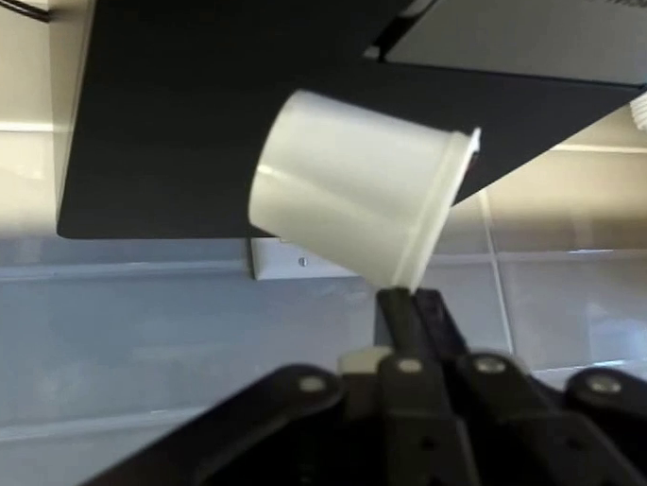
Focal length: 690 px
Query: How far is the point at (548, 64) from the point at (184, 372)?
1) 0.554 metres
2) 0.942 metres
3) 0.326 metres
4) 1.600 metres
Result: 3
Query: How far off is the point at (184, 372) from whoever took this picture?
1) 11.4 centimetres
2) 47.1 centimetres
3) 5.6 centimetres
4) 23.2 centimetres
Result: 2
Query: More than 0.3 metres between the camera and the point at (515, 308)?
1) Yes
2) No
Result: 1
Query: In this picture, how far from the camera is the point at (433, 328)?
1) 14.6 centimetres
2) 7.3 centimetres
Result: 1
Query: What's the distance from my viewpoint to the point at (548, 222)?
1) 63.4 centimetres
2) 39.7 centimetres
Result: 1
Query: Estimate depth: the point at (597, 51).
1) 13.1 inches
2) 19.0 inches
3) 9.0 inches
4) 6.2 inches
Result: 3
